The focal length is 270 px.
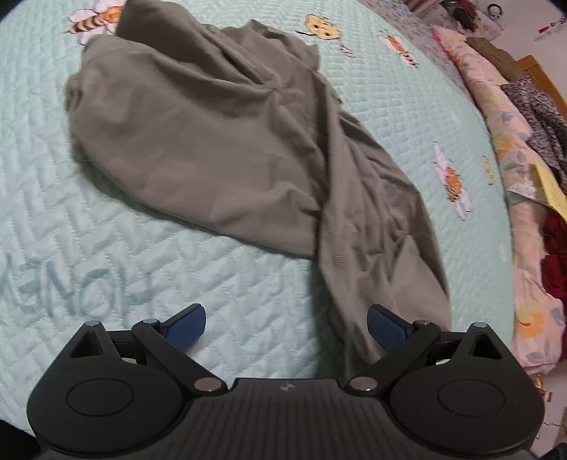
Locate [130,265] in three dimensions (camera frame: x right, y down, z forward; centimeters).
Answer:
(-10.3, 1.4, 15.3)

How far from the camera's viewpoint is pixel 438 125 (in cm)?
44.5

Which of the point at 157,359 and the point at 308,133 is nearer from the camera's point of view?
the point at 157,359

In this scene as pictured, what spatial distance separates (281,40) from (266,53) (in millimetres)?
43

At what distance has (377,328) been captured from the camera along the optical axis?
117mm

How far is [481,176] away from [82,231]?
0.735 metres

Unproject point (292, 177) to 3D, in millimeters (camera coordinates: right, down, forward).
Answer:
(5, -58, 224)

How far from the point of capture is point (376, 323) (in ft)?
0.391

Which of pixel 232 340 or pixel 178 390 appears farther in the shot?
pixel 232 340

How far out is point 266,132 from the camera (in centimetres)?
21.5

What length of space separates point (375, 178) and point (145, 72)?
0.236 meters

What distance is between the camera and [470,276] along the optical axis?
1.179ft

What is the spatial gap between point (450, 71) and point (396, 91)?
0.748 meters

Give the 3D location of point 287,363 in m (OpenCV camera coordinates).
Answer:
(0.000, 0.090, 0.187)

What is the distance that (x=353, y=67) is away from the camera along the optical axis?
342 millimetres

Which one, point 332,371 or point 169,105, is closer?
point 169,105

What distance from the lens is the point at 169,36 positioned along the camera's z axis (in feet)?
0.515

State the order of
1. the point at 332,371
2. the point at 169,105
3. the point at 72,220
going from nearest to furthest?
the point at 72,220 → the point at 169,105 → the point at 332,371

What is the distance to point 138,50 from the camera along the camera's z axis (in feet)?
0.472

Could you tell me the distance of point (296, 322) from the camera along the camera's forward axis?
0.653 ft

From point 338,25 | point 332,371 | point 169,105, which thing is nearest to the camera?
point 169,105

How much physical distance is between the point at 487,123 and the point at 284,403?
1121 millimetres

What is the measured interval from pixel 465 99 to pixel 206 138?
98.4 cm
